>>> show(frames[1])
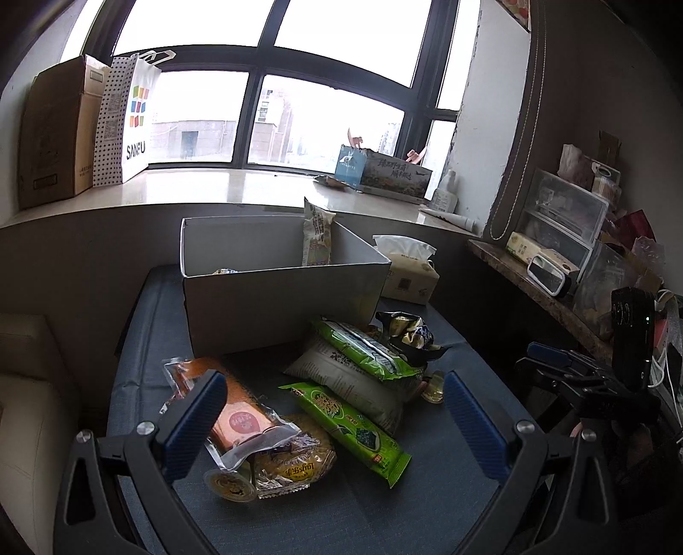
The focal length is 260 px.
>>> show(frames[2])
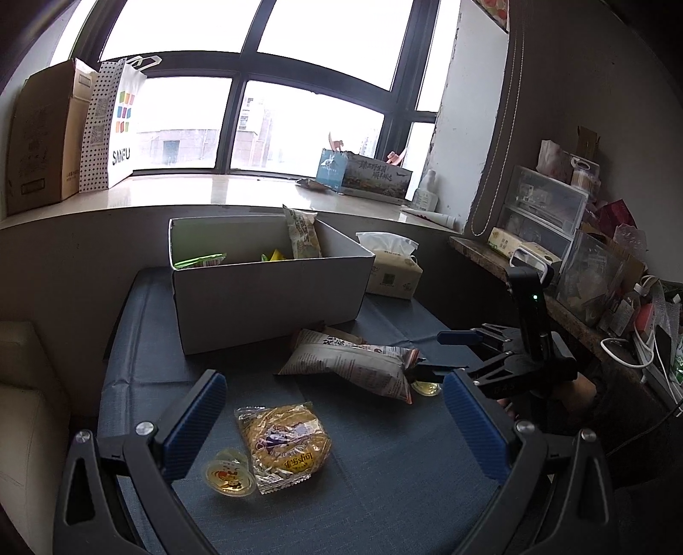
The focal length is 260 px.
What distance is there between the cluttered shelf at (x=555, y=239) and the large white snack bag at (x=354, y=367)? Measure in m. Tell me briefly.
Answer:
I get 0.865 meters.
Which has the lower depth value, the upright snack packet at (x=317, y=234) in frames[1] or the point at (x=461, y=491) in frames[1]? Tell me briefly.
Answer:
The closer one is the point at (x=461, y=491) in frames[1].
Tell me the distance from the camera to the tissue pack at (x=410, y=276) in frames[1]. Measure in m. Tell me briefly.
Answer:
It's roughly 0.509 meters from the lens.
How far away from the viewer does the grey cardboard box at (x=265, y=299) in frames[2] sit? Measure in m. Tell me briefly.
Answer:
I'd say 0.320 meters.
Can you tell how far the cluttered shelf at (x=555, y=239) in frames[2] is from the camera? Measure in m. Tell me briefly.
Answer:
Depth: 0.654 meters.
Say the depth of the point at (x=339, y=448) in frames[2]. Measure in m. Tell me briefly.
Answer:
Roughly 0.238 meters.
